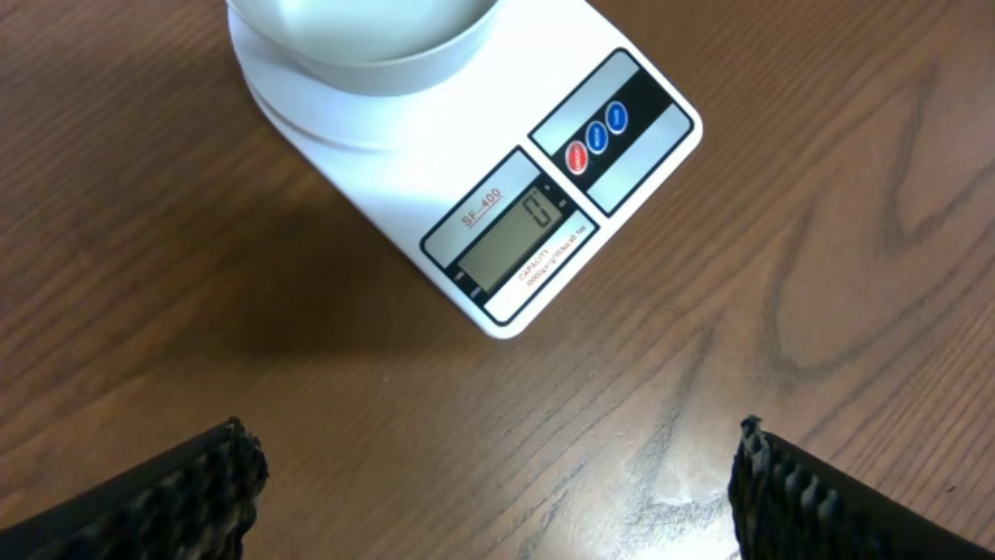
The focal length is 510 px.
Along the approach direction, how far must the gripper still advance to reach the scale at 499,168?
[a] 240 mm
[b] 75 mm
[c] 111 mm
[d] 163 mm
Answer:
[d]
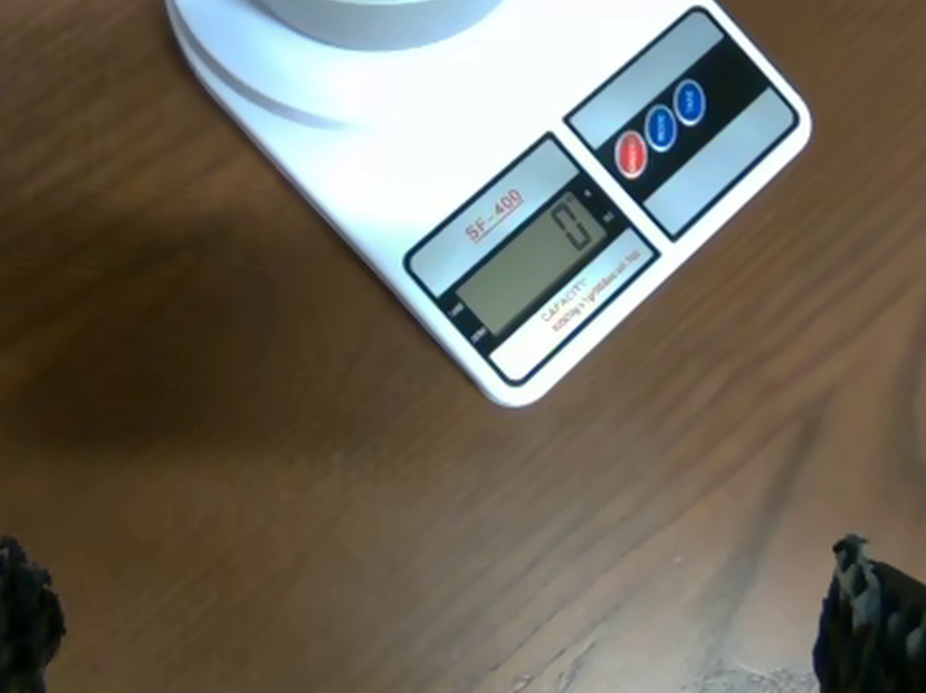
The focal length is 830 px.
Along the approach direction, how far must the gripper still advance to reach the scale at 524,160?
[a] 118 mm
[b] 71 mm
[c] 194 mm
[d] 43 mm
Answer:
[c]
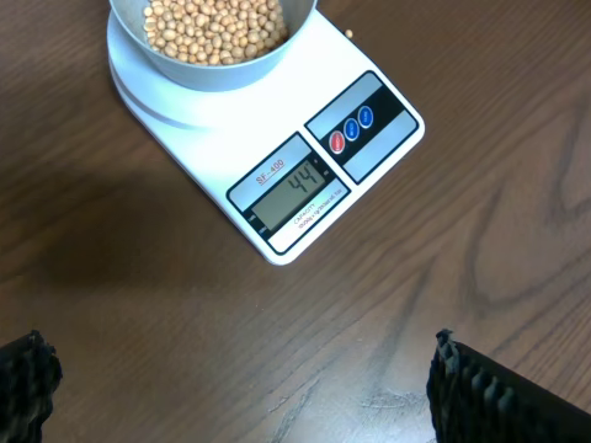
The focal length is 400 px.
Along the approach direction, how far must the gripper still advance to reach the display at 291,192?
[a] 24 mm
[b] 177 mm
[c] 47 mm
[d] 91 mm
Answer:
[b]
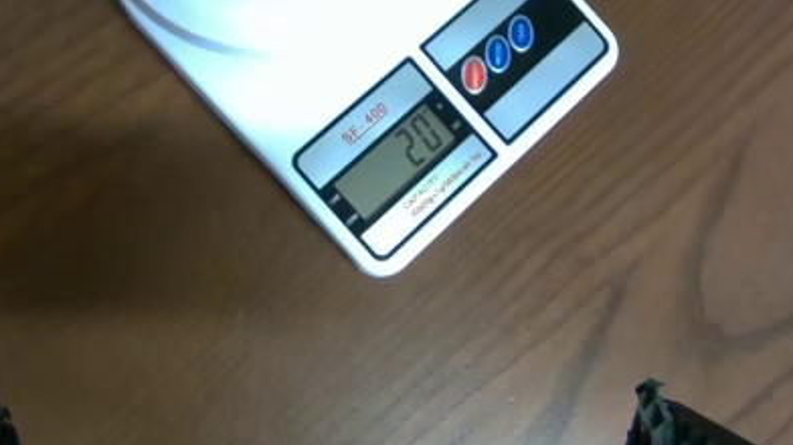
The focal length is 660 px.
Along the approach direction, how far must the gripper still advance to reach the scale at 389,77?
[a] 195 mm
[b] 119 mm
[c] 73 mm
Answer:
[a]
